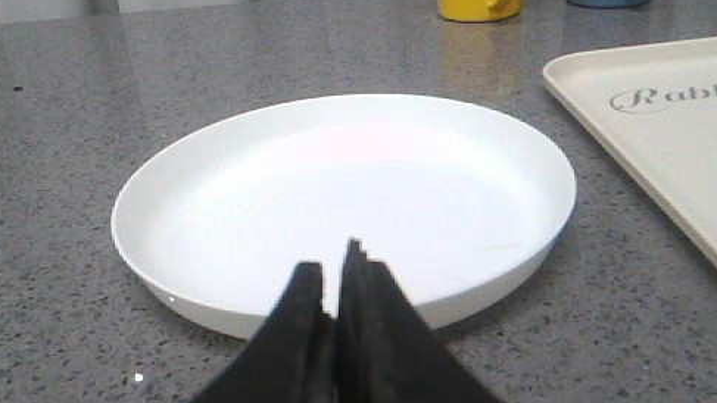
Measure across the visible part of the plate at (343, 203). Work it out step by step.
Real size ≈ 17.1 cm
Edge pixels: (110, 227), (575, 202)
Size in the image = √((575 − 110)² + (227 − 202)²) = 466 px
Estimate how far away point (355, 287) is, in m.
0.110
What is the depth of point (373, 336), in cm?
9.1
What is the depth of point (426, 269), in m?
0.264
